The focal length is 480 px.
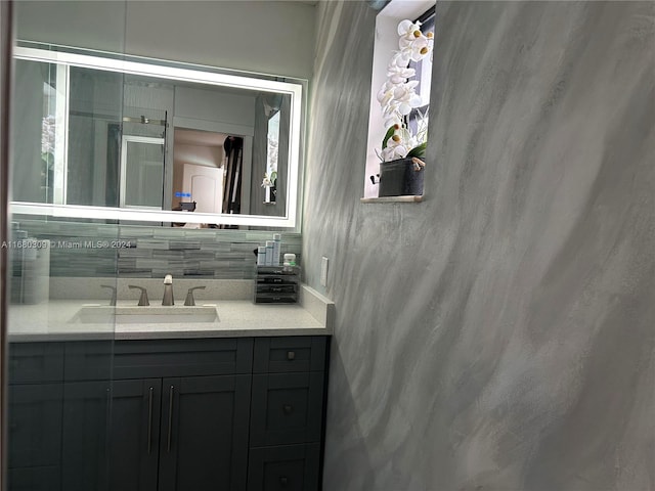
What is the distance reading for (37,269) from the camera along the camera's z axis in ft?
2.65

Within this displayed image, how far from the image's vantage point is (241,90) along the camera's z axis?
254 centimetres

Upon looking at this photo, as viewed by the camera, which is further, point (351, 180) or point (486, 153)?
point (351, 180)

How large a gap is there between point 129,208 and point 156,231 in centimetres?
17

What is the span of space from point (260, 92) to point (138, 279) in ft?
3.80

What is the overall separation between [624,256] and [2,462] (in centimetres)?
81

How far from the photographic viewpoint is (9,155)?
421mm

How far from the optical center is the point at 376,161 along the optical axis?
1.74m

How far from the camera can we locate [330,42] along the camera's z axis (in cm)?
229

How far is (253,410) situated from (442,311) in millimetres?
1153

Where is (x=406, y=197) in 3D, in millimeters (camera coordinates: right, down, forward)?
(225, -135, 1376)

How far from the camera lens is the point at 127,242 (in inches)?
95.4

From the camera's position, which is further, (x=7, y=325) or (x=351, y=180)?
(x=351, y=180)

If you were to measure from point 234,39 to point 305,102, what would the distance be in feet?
1.56

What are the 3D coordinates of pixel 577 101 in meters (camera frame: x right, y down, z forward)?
(0.41, -0.24, 0.80)

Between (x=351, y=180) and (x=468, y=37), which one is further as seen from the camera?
(x=351, y=180)

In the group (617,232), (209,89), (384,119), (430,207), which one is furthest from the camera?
(209,89)

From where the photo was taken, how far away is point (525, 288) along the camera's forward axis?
2.96 ft

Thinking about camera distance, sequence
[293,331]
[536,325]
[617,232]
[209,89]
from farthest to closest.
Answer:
[209,89] → [293,331] → [536,325] → [617,232]

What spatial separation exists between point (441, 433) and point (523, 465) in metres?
0.31

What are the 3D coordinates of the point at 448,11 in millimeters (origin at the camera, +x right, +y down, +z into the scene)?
(305, -588, 1217)

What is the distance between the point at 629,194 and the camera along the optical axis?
698mm

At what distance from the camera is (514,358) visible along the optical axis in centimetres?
93
